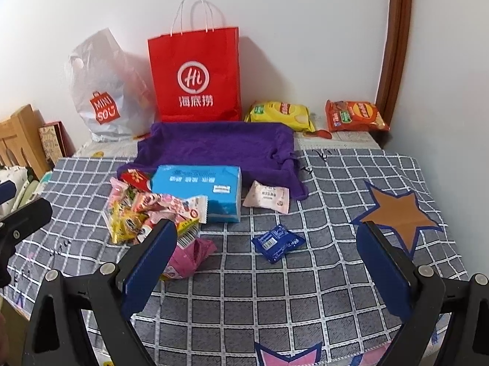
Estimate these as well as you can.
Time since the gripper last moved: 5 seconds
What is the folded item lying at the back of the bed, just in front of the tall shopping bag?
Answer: A purple cloth
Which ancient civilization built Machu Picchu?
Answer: The Inca
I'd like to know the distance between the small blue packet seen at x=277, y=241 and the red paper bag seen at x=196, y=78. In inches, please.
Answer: Roughly 17.1 inches
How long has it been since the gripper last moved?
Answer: The gripper last moved 5 seconds ago.
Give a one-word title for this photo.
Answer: Snacks
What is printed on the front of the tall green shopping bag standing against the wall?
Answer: The bag is red; it says "Hi" with Chinese characters
